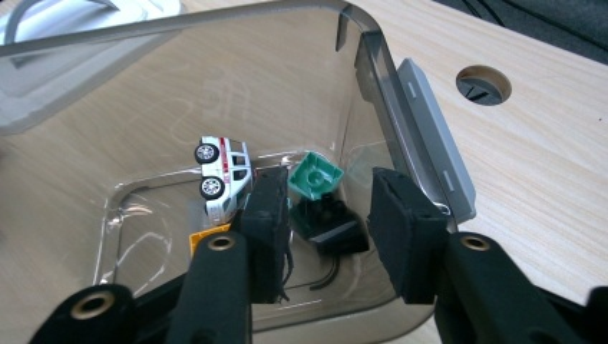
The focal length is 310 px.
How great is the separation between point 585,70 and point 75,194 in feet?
1.54

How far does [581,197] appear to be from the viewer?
241mm

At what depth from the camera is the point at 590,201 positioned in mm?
239

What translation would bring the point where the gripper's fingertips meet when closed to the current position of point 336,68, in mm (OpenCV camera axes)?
(11, -68, 72)

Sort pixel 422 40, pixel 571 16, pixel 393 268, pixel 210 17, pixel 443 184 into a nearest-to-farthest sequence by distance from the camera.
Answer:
pixel 393 268, pixel 443 184, pixel 210 17, pixel 422 40, pixel 571 16

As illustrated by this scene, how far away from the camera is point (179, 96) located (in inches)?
8.51

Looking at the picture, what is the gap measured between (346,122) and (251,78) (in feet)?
0.23

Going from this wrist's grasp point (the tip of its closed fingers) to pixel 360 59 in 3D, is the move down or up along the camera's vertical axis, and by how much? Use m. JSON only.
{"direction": "up", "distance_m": 0.064}

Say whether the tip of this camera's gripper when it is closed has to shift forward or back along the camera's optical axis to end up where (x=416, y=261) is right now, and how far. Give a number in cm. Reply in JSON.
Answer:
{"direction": "back", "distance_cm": 3.7}

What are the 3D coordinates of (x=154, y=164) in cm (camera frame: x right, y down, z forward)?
(-13.3, -0.7, 27.6)

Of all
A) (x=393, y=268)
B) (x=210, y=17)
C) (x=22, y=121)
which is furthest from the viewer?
(x=22, y=121)

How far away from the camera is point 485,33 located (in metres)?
0.33

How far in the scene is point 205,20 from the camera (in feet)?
0.55

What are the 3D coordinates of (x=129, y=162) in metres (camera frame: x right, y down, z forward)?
(-0.149, -0.008, 0.266)

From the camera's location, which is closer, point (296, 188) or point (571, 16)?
point (296, 188)

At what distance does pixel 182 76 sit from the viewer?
20.1 cm

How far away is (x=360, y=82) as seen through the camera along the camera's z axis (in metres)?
0.16

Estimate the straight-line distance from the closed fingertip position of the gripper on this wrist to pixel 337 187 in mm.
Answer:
122

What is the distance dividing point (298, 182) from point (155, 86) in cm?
11.7

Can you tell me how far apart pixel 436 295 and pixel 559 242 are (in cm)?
21.8

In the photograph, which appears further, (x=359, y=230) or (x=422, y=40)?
(x=422, y=40)

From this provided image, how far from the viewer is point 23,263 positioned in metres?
0.25

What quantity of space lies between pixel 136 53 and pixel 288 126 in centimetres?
11.7

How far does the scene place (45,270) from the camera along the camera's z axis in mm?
243

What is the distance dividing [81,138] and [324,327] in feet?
0.75

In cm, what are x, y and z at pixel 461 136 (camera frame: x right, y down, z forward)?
(13.8, -3.1, 27.2)

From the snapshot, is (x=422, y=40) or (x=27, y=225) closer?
(x=27, y=225)
